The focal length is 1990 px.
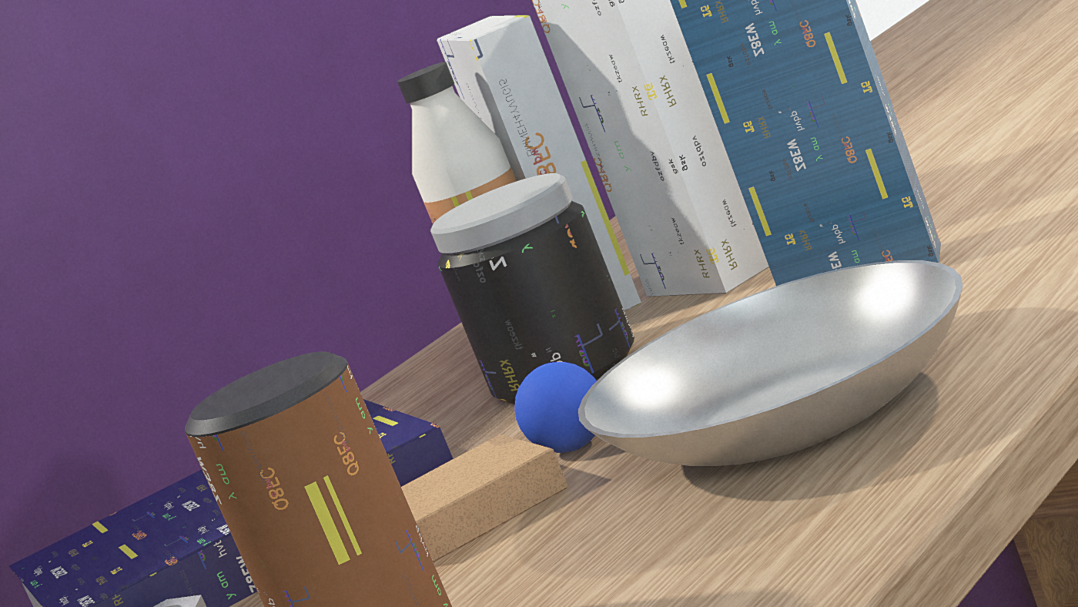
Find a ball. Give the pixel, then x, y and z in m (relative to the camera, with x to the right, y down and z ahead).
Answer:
(554, 406), at (0.007, 0.048, 0.922)

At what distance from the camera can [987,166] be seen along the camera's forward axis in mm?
1152

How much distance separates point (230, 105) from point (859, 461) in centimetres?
82.3

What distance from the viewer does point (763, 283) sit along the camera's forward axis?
1.10 metres

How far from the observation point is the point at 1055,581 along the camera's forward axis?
2283 millimetres

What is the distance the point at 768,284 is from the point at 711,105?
13.2cm

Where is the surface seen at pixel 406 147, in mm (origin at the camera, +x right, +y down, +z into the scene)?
(-109, -128, 1634)

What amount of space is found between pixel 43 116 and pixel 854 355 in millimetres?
696

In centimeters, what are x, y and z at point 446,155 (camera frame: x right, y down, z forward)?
(-5.2, -8.3, 111.7)

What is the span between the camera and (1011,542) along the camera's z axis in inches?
89.41

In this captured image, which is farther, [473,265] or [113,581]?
[473,265]

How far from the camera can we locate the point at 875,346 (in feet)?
2.93

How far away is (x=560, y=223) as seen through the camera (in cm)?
102.7

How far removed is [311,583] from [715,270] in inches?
16.82

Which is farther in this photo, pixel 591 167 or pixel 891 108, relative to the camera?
pixel 591 167

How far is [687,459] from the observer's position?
814 mm

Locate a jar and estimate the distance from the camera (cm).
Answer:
(530, 283), 102.1 cm

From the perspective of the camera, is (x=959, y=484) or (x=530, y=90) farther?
(x=530, y=90)

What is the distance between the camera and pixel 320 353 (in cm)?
76.7
